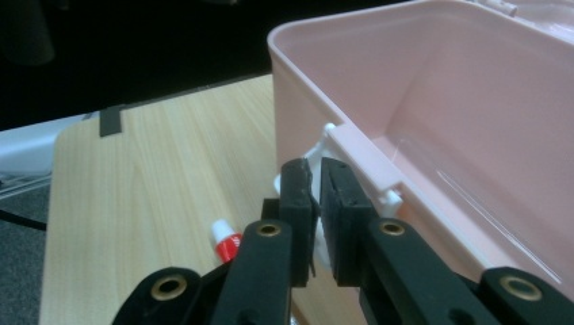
**Next, the distance between the white latch near (324, 145) and the surface at (490, 113).
A: 3.5 in B: 7.2 in C: 5.0 in**
B

**Next, the distance between the surface at (104, 71) and the surface at (123, 180).
A: 15.5 in B: 10.2 in**
B

**Next, the distance between the surface at (366, 41) and the surface at (490, 34).
A: 2.0 in B: 9.6 in C: 3.3 in D: 5.6 in**
C

